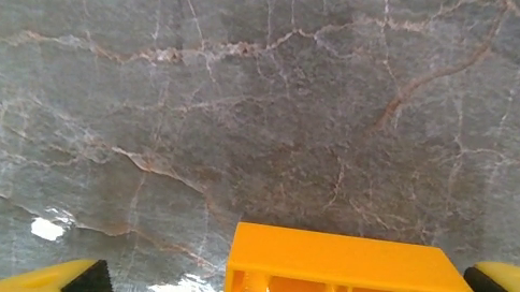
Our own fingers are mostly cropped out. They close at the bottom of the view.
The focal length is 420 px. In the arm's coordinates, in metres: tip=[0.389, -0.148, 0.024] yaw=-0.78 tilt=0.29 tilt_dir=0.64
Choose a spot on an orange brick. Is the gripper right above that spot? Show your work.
Orange brick: pixel (345, 291)
Going straight down, the gripper lands at: (285, 281)
Gap right in the picture ≈ 0.012 m
Gap up in the picture ≈ 0.001 m
Picture right, in the arm's axes = (cos(yaw), sin(yaw)) = (cos(-0.78), sin(-0.78)) = (0.711, -0.703)
Picture up, in the arm's axes = (-sin(yaw), cos(yaw)) = (0.703, 0.711)
Move = gap right × picture right + gap up × picture up = 0.012 × (0.711, -0.703) + 0.001 × (0.703, 0.711) = (0.009, -0.008) m
Goal = tip + move = (0.389, -0.148) + (0.009, -0.008) = (0.398, -0.156) m
Length of the move = √(0.009² + (-0.008)²) = 0.012 m
Lined up (within 0.02 m)? 0.012 < 0.02, so yes
